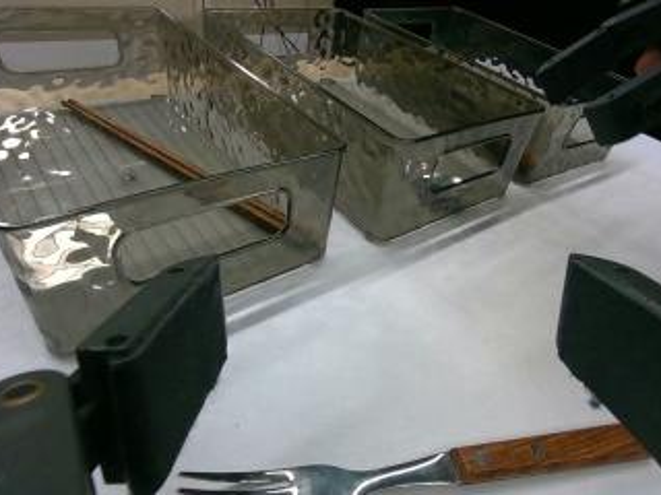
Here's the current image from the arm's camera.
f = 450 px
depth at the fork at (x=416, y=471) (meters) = 0.180
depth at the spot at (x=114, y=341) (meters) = 0.067
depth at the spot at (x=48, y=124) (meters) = 0.355
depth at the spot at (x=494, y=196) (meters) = 0.357
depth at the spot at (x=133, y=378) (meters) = 0.063
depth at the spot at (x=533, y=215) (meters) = 0.350
